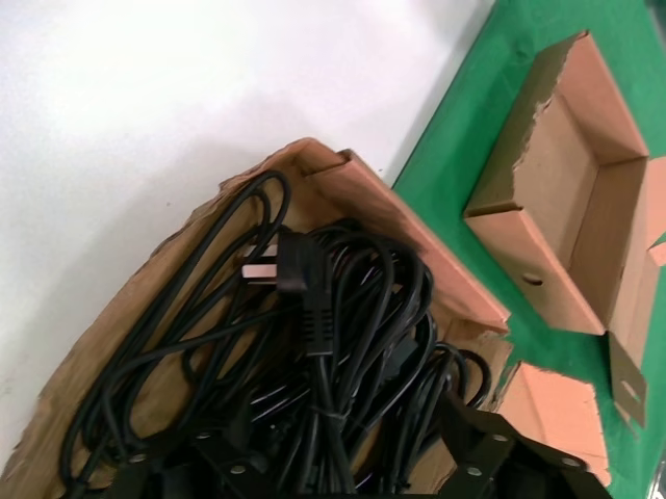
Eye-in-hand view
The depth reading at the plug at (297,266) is 20.5 centimeters.
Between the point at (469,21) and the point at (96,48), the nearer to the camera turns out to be the point at (96,48).
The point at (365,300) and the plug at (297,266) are 5.5 centimeters apart.
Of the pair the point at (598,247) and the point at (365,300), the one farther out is the point at (598,247).
